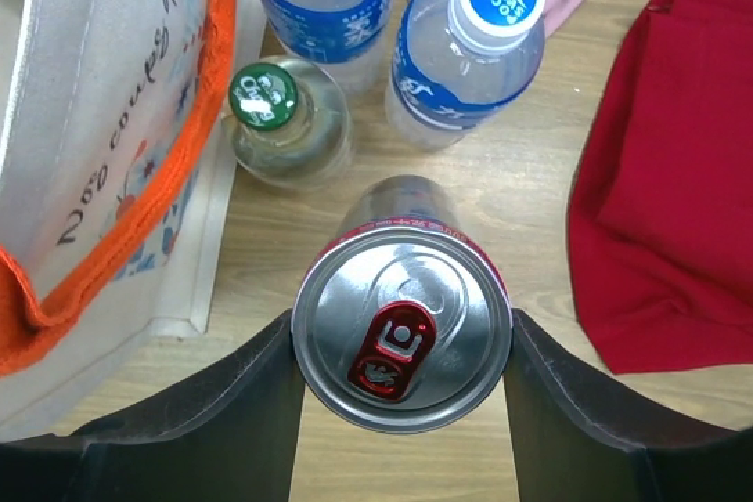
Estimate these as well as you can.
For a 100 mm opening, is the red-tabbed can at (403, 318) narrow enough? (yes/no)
yes

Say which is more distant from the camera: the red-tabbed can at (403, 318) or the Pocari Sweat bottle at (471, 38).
Between the Pocari Sweat bottle at (471, 38) and the red-tabbed can at (403, 318), the one that lies farther from the camera is the Pocari Sweat bottle.

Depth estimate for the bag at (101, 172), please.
Seen from the camera, the bag at (101, 172) lies at a depth of 199 mm.

